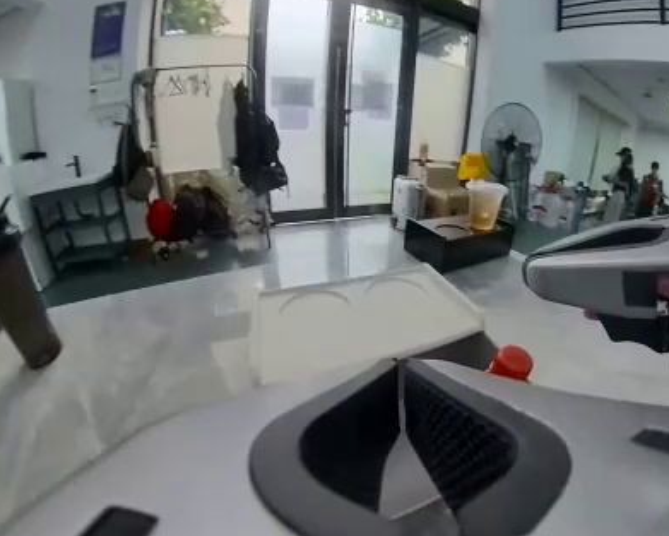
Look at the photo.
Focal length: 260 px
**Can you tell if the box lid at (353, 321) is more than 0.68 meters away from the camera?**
no

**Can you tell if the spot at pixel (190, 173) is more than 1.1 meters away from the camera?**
yes

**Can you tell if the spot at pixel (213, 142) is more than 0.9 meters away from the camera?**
yes

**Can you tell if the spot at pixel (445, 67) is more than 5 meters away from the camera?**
no

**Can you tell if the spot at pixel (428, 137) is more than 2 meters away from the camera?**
yes

